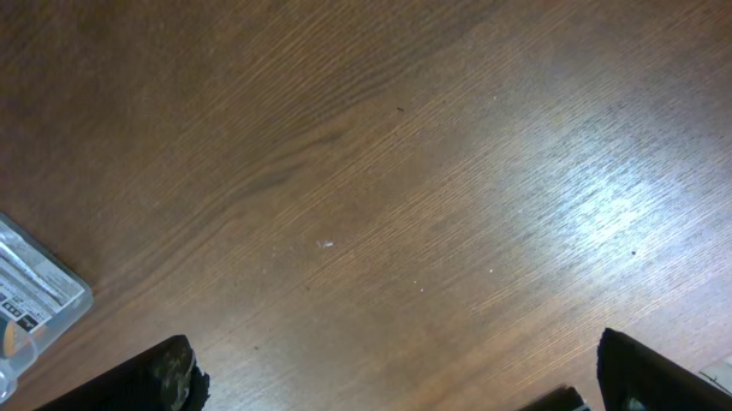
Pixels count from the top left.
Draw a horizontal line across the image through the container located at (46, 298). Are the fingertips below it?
yes
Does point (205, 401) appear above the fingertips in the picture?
no
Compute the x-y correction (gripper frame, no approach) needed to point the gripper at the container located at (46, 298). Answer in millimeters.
left 243 millimetres, then down 100 millimetres
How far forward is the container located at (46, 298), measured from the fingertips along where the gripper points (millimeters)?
155 millimetres
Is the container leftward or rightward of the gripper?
left
